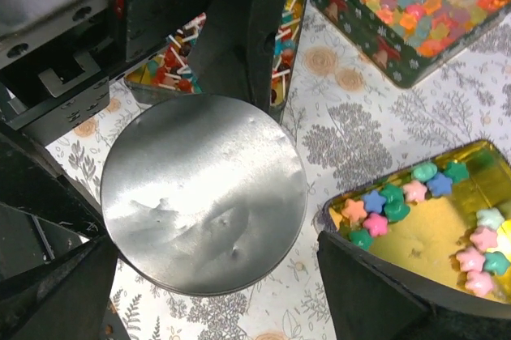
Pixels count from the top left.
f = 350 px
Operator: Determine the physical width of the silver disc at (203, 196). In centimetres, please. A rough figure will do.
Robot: Around 8 cm, I'd say.
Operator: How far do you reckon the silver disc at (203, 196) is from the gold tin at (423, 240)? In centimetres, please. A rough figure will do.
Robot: My estimate is 30 cm.
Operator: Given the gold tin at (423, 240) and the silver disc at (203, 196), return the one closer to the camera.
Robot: Pretty sure it's the silver disc.
